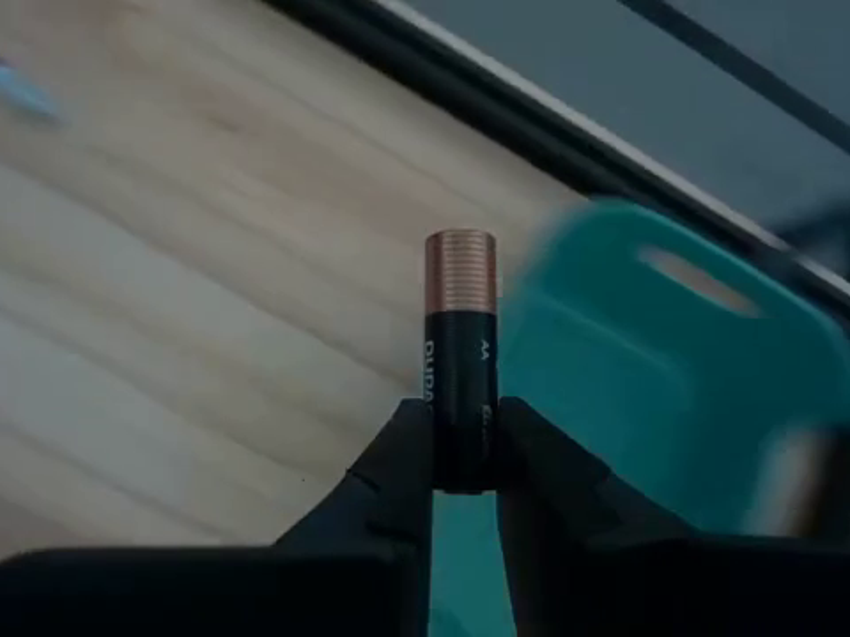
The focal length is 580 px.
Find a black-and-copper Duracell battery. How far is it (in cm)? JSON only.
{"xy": [457, 379], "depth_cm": 10.1}
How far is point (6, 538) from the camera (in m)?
0.226
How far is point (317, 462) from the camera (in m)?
0.253
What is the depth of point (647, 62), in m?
1.212
